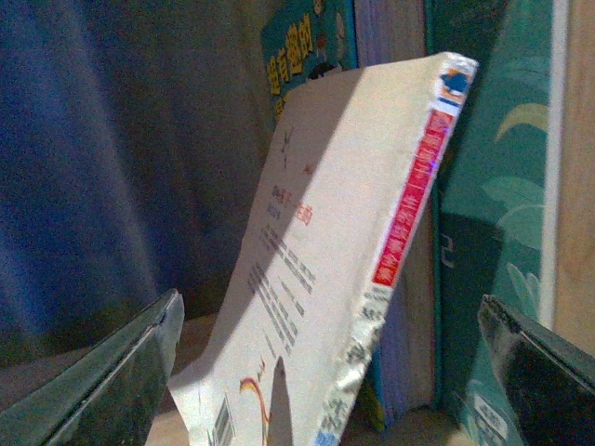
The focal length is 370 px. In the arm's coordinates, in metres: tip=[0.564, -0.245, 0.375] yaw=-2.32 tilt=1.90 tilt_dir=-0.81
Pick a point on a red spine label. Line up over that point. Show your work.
Red spine label: pixel (423, 169)
Spot straight below the gripper: (337, 356)
Error right in the picture ≈ 0.029 m
Error up in the picture ≈ -0.002 m
Picture right, in the arm's axes = (cos(yaw), sin(yaw)) = (cos(-2.32), sin(-2.32)) = (-0.681, -0.732)
Picture up, in the arm's axes = (-sin(yaw), cos(yaw)) = (0.732, -0.681)
Move = error right × picture right + error up × picture up = 0.029 × (-0.681, -0.732) + (-0.002) × (0.732, -0.681) = (-0.021, -0.020) m
Goal = tip + move = (0.564, -0.245) + (-0.021, -0.020) = (0.543, -0.265) m
Length of the move = √((-0.021)² + (-0.020)²) = 0.029 m
Lined up before the move (within 0.02 m)? 0.029 ≥ 0.02, so no
